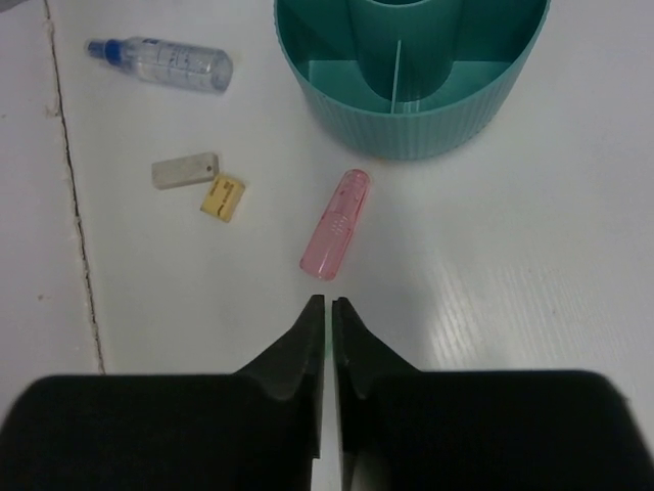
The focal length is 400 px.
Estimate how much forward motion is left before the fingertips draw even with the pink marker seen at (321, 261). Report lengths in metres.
Roughly 0.103 metres.
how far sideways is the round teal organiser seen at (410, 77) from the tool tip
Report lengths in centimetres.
5.2 centimetres to the right.
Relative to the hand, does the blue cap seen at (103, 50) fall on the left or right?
Left.
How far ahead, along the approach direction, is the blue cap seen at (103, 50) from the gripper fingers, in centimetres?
Roughly 27.0 centimetres.
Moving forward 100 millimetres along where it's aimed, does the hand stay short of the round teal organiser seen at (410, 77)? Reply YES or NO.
YES.
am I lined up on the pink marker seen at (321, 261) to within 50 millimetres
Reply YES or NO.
NO.
